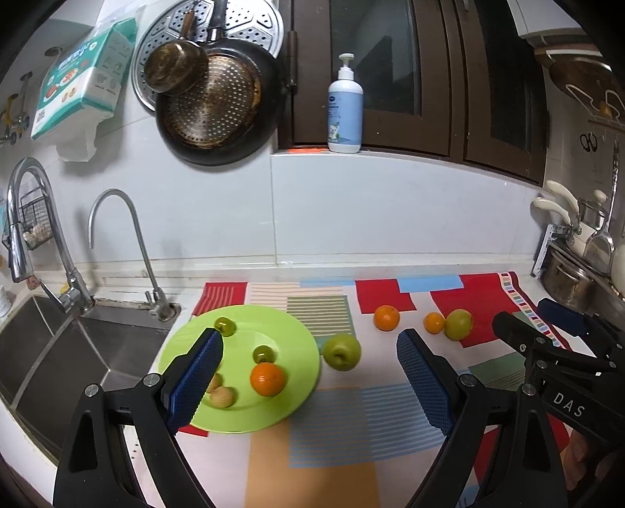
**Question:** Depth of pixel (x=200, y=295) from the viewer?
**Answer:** roughly 43.8 cm

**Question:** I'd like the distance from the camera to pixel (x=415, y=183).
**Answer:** roughly 39.1 cm

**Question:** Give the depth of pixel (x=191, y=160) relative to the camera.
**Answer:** roughly 34.4 cm

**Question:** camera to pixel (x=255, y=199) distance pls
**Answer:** roughly 40.0 cm

